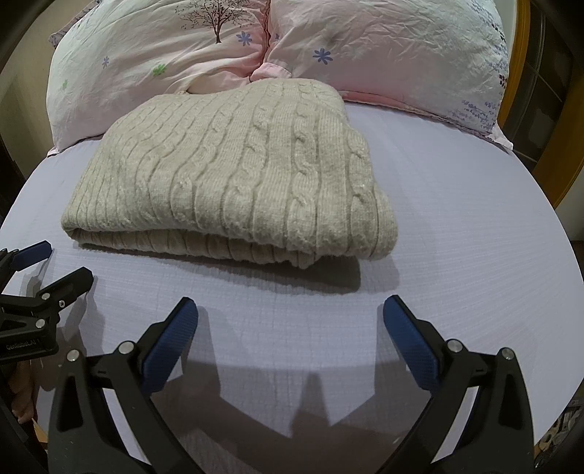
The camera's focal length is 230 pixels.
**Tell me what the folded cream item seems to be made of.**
Cable-knit fabric

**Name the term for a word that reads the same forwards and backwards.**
Palindrome

**Compute the depth of point (323, 273) in camera coordinates. Reply in plain English.**
Close to 0.122 m.

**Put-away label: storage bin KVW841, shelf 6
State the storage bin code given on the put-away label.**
KVW841

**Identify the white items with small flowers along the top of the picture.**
They are pillows with a floral pattern.

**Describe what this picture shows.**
Black gripper fingers reach over a pale surface where a folded cream cable-knit item lies in front of white pillows with a floral pattern.

